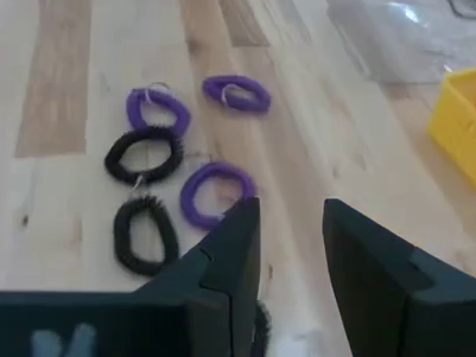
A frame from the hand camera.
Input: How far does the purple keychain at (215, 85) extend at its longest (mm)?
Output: 59
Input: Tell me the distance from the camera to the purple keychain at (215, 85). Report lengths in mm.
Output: 331
